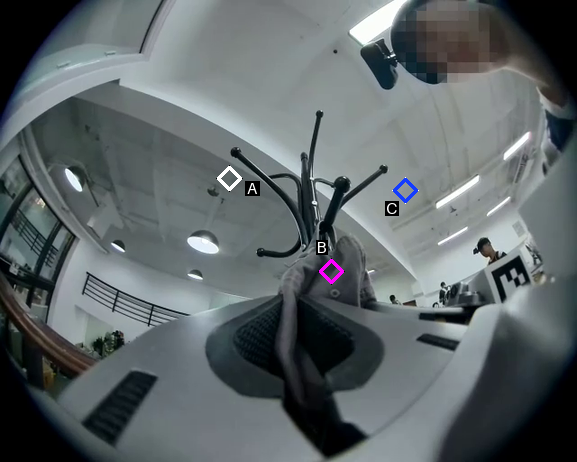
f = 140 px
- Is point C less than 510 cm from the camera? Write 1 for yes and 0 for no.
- 1
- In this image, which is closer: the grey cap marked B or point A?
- The grey cap marked B.
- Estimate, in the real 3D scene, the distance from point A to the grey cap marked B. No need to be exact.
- 244 cm.
